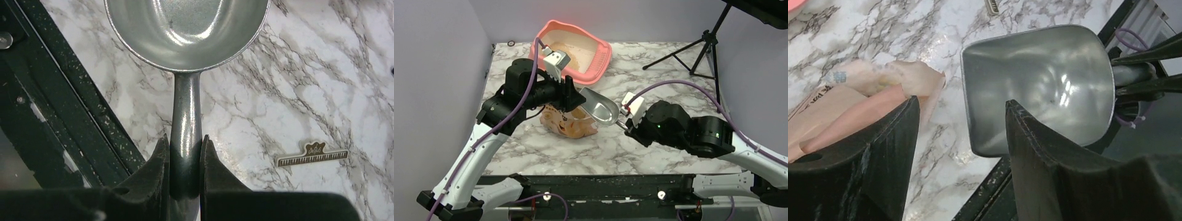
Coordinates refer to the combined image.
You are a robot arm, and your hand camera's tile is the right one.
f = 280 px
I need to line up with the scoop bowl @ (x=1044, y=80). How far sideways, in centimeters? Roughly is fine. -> Just about 6 centimeters to the right.
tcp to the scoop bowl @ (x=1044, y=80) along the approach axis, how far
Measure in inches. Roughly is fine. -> That'd be 2 inches.
